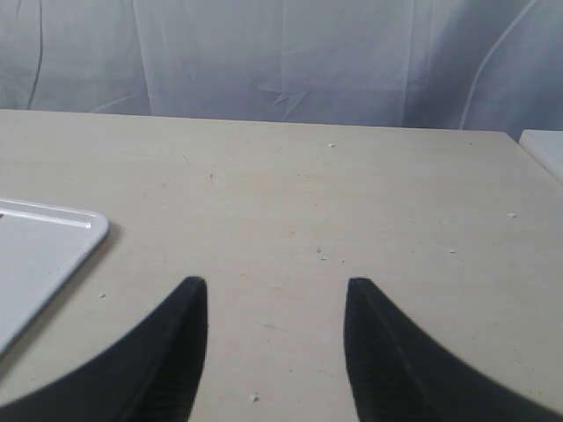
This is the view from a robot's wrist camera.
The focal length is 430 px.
distance camera the spot at pixel x=529, y=347
(Unit: centimeters) 33.0
Need the farther of the spot at pixel x=123, y=352 and the spot at pixel x=466, y=283 from the camera. spot at pixel x=466, y=283
How much distance separates the camera from the spot at pixel x=552, y=223, in centimeters? 47.6
i need the depth for the spot at pixel x=135, y=57
(Unit: centimeters) 73.9
If I'm looking through this camera, how far away is the spot at pixel x=398, y=382, in centimeters? 7.6
Distance between the spot at pixel x=98, y=36 and the spot at pixel x=466, y=283 please
(Unit: centimeters) 66.8
How much is the distance from the spot at pixel x=398, y=382 to the spot at pixel x=135, y=57, in centimeters? 76.1
Let me know the depth of the spot at pixel x=98, y=36. (Unit: centimeters) 72.4
